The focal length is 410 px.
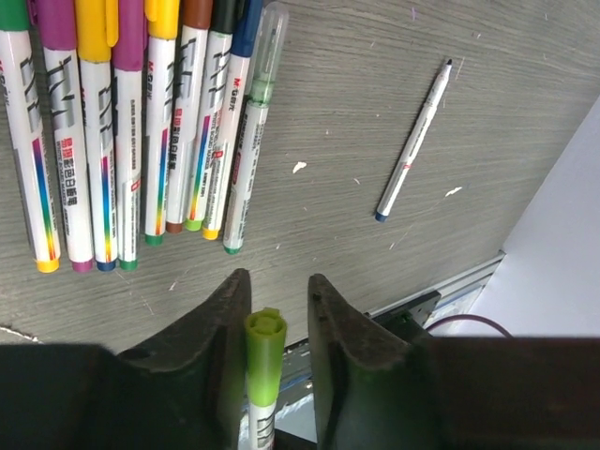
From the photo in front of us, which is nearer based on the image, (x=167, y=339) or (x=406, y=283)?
(x=167, y=339)

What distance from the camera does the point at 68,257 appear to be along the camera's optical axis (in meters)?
0.178

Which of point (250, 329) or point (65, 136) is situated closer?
point (250, 329)

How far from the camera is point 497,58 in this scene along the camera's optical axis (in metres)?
0.330

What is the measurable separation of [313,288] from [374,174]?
0.690 ft

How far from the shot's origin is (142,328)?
245 millimetres

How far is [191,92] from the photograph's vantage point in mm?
169

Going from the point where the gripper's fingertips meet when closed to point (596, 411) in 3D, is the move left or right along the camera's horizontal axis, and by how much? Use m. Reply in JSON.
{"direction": "right", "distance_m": 0.031}

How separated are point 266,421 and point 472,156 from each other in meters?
0.345

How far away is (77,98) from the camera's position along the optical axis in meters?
0.142

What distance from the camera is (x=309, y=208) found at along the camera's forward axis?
28.3 centimetres

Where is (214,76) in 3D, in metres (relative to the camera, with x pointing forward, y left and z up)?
(0.172, 0.037, 0.063)

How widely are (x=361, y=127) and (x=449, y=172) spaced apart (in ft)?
0.524

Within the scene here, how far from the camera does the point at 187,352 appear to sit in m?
0.071

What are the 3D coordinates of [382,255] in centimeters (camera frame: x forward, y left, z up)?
(40.1, -8.1, -3.0)

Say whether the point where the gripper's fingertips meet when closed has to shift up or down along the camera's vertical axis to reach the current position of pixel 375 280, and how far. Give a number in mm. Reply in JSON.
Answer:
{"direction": "down", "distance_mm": 39}

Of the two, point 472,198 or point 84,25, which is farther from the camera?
point 472,198

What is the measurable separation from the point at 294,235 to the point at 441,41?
163mm

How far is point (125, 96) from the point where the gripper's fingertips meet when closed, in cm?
9.0

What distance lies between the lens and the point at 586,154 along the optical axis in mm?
582

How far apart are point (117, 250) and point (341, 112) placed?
151 millimetres

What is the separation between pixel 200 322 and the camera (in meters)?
0.091

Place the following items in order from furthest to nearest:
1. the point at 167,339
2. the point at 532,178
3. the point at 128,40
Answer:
the point at 532,178 → the point at 128,40 → the point at 167,339

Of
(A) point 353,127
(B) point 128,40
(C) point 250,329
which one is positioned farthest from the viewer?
(A) point 353,127

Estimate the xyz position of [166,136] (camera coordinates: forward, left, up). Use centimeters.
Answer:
(17.3, 5.8, 3.8)

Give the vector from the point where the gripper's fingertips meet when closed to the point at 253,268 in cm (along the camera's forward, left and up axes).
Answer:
(13.2, 2.4, -1.1)

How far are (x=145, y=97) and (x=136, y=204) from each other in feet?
0.158
